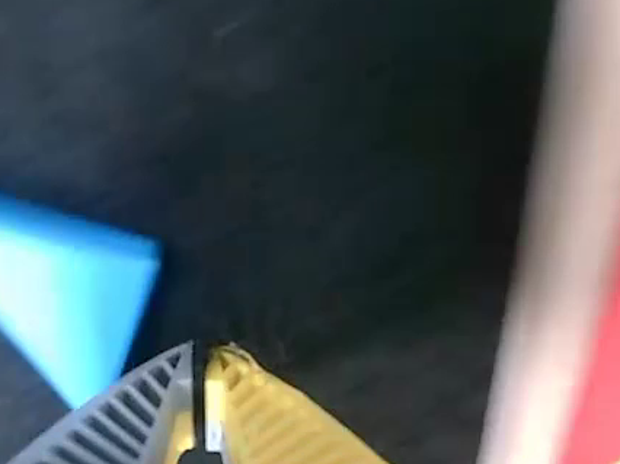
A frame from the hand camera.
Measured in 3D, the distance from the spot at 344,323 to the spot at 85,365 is 4.3 cm.
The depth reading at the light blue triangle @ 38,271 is 9.3 cm.
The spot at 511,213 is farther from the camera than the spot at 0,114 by 2.0 cm.
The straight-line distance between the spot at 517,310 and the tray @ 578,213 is 2.0 cm.
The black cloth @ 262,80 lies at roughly 9.0 cm from the camera.
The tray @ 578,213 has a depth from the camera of 10.3 cm.
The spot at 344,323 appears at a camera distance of 11.1 cm.
